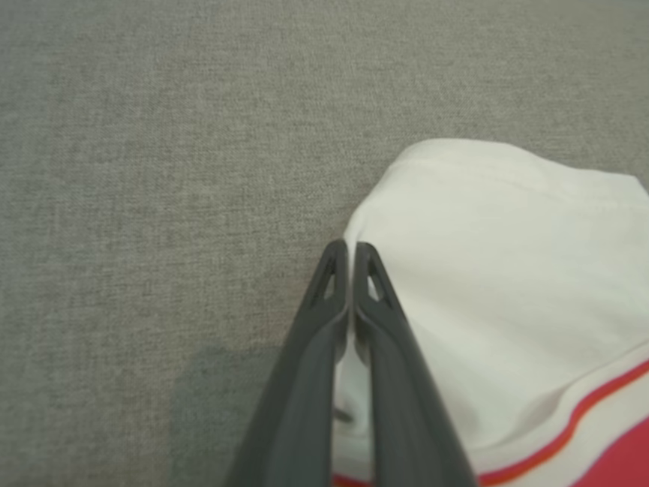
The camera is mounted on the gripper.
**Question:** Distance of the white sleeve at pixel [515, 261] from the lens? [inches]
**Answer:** 5

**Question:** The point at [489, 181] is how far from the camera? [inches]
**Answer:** 5

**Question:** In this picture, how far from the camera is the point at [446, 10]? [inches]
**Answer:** 7

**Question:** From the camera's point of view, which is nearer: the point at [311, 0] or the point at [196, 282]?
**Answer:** point at [196, 282]

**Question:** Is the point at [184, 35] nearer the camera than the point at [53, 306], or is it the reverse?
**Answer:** point at [53, 306]

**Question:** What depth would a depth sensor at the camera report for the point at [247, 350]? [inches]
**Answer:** 4

